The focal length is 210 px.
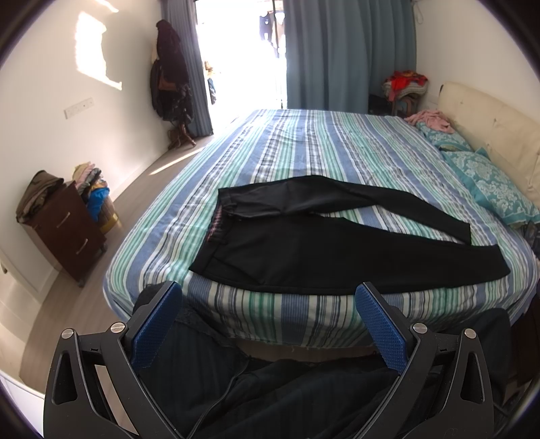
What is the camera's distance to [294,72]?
2.021 metres

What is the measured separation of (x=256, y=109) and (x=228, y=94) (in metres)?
1.768

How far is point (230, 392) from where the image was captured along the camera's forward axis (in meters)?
0.215

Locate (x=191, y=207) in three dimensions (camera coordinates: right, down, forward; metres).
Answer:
(-0.250, -0.053, 0.653)

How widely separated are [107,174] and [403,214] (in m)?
2.257

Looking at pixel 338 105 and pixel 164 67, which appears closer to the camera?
pixel 164 67

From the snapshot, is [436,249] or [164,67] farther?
[164,67]

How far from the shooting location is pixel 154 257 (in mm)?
497

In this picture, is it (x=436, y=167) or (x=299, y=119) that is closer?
(x=436, y=167)

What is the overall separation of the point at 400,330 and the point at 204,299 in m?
0.406

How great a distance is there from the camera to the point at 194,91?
88.60 inches

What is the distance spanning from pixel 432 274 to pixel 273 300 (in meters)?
0.385

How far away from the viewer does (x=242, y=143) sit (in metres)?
1.065

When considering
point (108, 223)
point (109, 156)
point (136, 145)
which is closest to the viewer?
point (108, 223)

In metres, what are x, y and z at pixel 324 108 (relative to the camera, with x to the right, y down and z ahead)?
(0.715, -1.448, 2.274)

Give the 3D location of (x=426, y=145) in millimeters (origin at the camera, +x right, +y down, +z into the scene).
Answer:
(1089, -539, 1040)

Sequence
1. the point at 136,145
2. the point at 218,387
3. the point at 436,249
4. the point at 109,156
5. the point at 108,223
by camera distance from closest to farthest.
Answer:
the point at 218,387, the point at 436,249, the point at 108,223, the point at 109,156, the point at 136,145

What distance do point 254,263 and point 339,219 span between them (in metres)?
0.246

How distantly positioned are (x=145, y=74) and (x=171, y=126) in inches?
33.64

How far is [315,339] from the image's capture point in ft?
1.386

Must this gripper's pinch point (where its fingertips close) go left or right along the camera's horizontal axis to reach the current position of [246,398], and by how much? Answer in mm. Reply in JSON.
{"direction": "left", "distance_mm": 28}

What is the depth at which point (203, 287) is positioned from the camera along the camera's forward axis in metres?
0.419

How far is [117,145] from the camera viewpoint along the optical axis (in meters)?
1.596

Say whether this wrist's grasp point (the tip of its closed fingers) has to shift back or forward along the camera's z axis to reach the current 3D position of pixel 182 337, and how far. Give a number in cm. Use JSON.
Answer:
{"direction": "forward", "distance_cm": 13.8}

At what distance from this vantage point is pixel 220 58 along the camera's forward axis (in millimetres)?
2562

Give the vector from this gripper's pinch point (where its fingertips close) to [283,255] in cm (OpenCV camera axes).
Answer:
(3.6, 3.4, 32.6)

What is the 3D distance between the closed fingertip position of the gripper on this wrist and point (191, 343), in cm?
23.2
